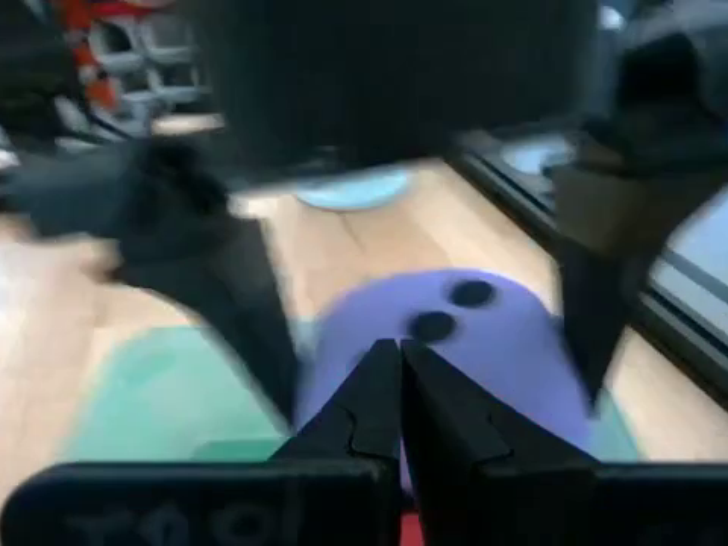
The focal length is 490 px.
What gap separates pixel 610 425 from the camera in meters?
0.21

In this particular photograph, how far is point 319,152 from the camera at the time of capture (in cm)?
6.9

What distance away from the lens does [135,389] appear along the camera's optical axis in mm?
259

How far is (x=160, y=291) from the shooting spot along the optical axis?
0.412 feet

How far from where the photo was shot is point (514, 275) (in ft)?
1.01

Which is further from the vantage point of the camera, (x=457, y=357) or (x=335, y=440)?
(x=457, y=357)

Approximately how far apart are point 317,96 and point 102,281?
1.052ft

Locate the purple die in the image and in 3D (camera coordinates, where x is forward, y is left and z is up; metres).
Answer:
(467, 325), at (0.149, -0.031, -0.016)

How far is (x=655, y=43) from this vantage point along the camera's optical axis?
0.10 meters

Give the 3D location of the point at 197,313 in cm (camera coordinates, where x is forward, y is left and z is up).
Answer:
(13.0, 4.5, -1.1)

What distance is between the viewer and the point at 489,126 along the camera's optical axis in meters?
0.07

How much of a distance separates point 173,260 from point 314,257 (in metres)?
0.22

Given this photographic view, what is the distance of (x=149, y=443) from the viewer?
9.07 inches

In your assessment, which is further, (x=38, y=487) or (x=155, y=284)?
(x=155, y=284)

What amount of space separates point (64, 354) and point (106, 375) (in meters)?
0.04

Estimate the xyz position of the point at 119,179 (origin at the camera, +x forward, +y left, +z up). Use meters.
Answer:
(0.106, 0.055, 0.021)

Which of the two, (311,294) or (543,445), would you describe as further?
(311,294)

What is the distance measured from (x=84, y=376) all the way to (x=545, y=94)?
0.933ft
